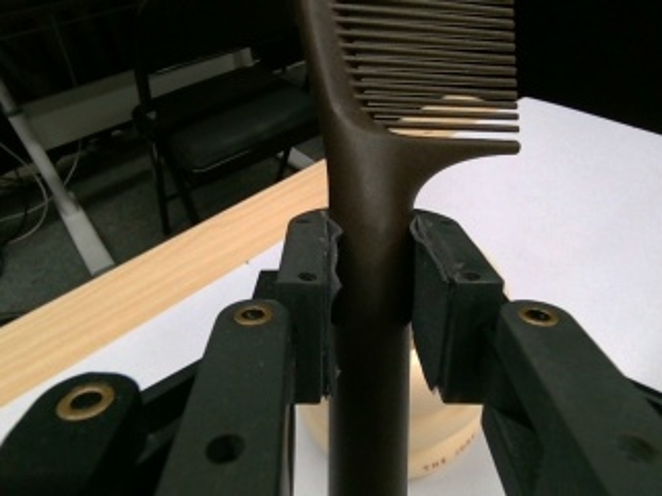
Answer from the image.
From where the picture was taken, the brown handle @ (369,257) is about 100 mm away.
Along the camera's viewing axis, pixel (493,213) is 371 mm out.
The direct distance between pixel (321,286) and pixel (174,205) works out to 1583 mm.
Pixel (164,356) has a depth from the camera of 295 mm.
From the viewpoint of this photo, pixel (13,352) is 338 mm away.
